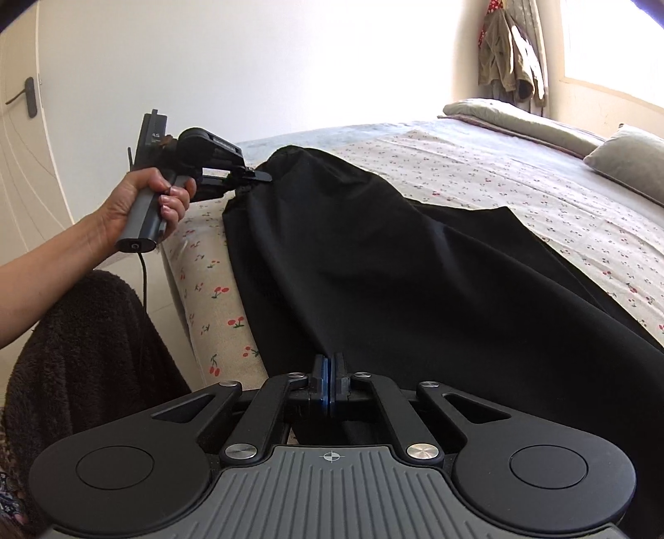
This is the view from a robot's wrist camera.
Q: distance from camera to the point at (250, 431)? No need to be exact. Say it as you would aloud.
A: six centimetres
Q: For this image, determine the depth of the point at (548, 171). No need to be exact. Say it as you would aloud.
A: fifty-seven centimetres
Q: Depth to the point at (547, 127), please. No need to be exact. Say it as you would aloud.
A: eighty-four centimetres
